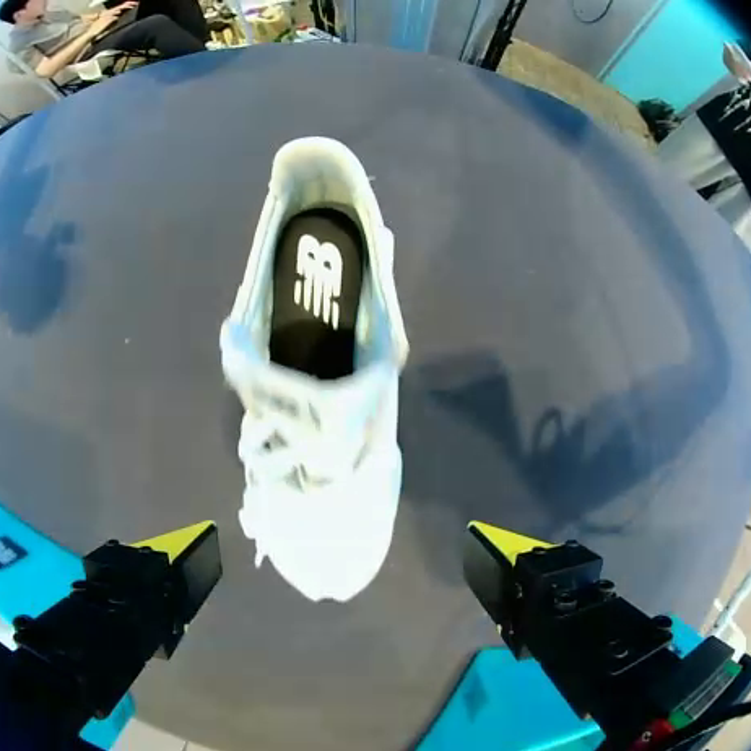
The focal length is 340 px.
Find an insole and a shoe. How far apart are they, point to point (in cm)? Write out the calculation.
Insole: pixel (319, 252), depth ≈ 21.0 cm
Shoe: pixel (311, 334), depth ≈ 22.1 cm
Difference across the image ≈ 5.3 cm
Depth difference = 22.1 − 21.0 = 1.1 cm
Straight-line distance = √(difference across the image² + depth difference²) = √(5.3² + 1.1²) = 5.4 cm
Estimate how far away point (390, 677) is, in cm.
26.3
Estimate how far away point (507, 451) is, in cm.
25.4
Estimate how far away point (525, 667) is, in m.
0.223
